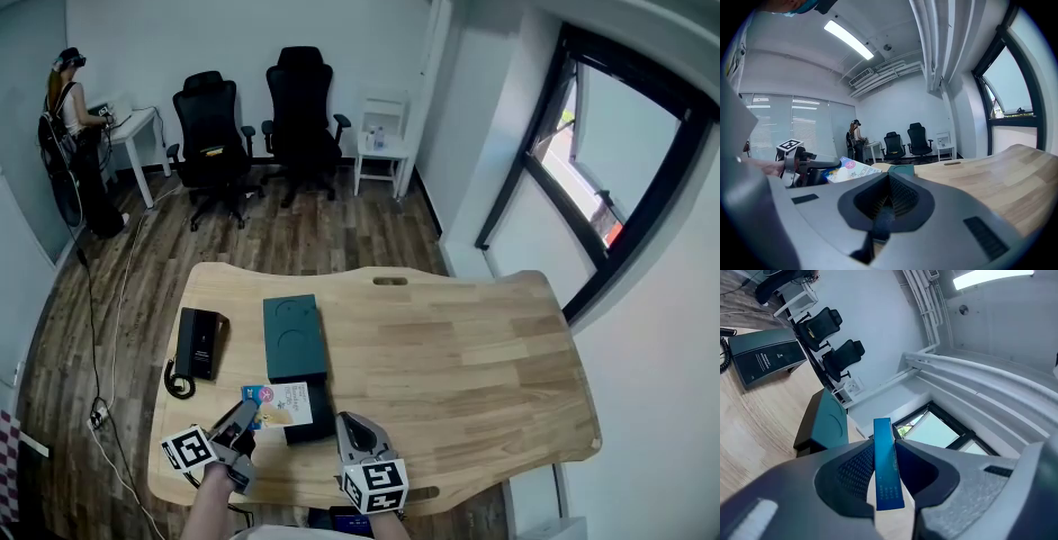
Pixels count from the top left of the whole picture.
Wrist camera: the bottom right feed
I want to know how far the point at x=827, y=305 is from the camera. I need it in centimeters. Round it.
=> about 132cm
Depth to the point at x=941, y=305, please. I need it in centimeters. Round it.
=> about 156cm
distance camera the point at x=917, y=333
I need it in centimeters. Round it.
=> about 224cm
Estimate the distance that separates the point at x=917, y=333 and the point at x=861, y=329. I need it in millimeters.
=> about 1435mm
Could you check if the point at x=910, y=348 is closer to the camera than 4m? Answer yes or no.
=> yes
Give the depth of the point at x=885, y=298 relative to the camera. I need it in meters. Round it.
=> about 1.59m
